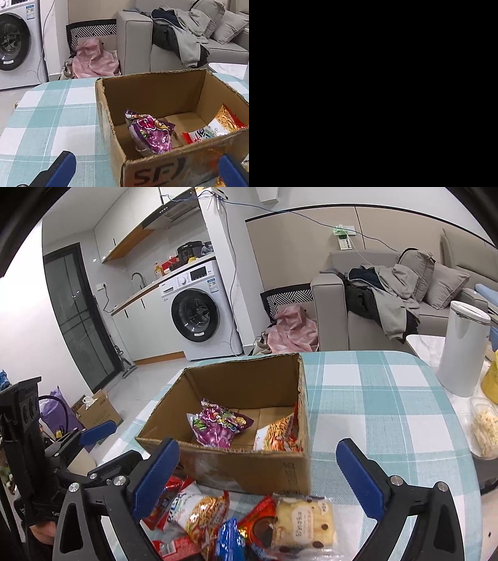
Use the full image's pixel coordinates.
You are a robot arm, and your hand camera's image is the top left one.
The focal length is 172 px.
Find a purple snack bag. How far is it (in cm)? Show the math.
Location: (151, 133)
Edge pixels: (128, 131), (171, 141)
Size in pixels = √((171 − 128)² + (141 − 131)²) = 44 px
Physical size ≈ 7.6 cm
Depth = focal length × physical size ÷ size in pixels = 172 × 7.6 ÷ 44 = 29.7 cm
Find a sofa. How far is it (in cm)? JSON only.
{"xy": [163, 59], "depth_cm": 134.6}
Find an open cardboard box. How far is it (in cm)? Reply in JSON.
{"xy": [174, 174], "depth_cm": 20.6}
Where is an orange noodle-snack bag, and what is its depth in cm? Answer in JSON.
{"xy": [219, 125], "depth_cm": 28.8}
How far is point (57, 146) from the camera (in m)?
0.323
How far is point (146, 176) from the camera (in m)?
0.187
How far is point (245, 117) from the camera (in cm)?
27.2
